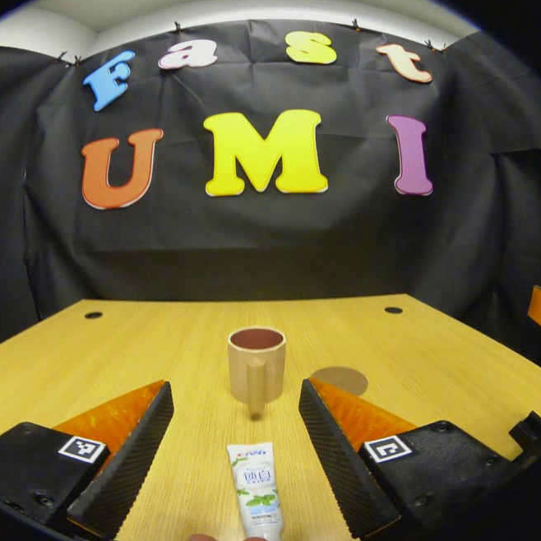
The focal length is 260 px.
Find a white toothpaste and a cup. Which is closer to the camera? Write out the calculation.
White toothpaste: at (249, 455), depth: about 20.4 cm
Cup: at (256, 343), depth: about 33.0 cm
Compare the depths: 20.4 < 33.0
Answer: white toothpaste
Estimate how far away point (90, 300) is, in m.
0.705
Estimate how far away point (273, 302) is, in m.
0.679
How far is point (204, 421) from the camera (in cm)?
26.2
